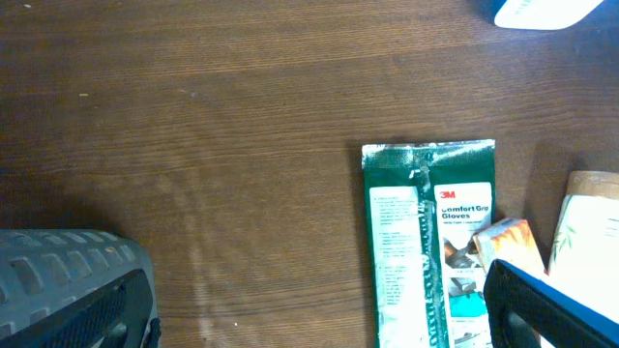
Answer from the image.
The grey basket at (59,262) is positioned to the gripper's left.
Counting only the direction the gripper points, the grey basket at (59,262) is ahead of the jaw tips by 0.106 metres.
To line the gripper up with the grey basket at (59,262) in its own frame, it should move 0.185 metres left and 0.087 metres down.
